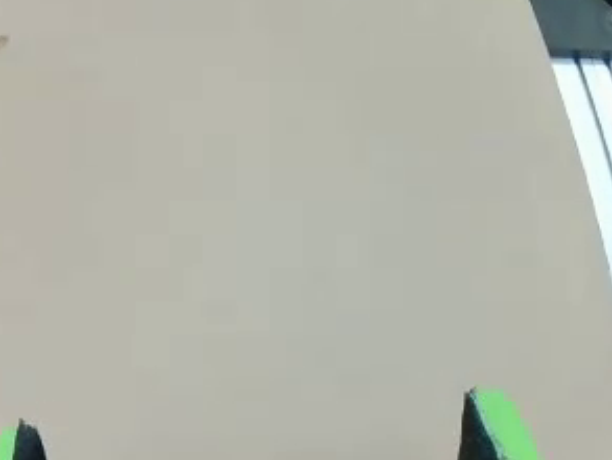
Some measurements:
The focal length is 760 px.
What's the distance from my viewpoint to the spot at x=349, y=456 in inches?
approximately 16.0 in
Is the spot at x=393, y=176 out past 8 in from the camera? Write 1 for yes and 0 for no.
1
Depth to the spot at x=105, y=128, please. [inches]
approximately 17.8 in
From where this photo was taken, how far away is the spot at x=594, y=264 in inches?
approximately 17.2 in
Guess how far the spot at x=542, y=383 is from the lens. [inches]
approximately 16.5 in
